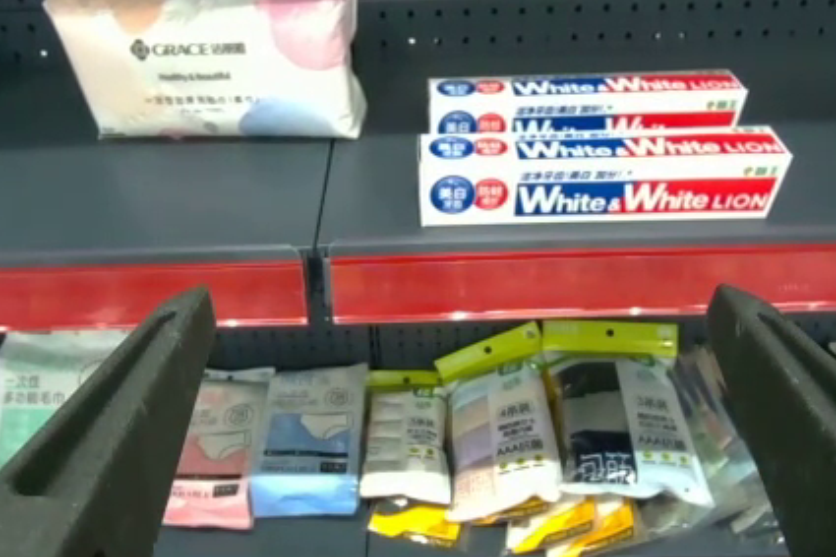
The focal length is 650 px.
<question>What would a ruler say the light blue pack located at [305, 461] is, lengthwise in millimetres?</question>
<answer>177 millimetres</answer>
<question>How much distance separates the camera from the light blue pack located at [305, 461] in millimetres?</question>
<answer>719 millimetres</answer>
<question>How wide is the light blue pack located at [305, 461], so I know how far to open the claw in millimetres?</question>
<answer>104 millimetres</answer>
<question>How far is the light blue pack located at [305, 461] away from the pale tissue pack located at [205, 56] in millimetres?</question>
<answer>441 millimetres</answer>
